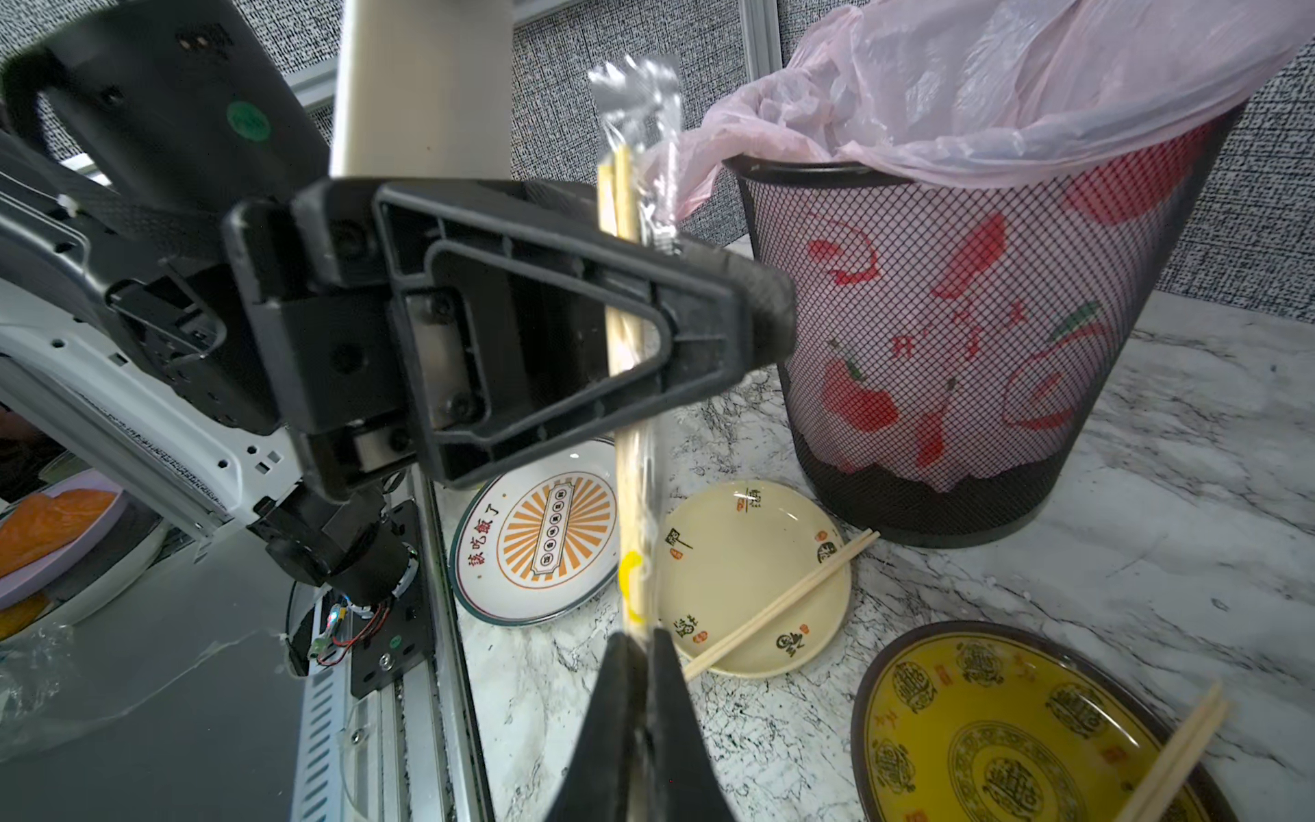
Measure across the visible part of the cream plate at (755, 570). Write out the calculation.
Real size ≈ 14.5 cm
Edge pixels: (768, 481), (768, 677)
Apparent size = 677 - 481 = 196 px
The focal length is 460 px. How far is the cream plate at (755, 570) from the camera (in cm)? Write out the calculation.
Distance = focal length * real size / apparent size = 460 * 14.5 / 196 = 34.0 cm
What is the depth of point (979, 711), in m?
0.262
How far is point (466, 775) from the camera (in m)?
0.326
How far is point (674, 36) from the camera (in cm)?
69.5
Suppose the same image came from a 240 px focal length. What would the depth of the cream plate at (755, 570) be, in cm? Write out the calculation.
Distance = focal length * real size / apparent size = 240 * 14.5 / 196 = 17.8 cm
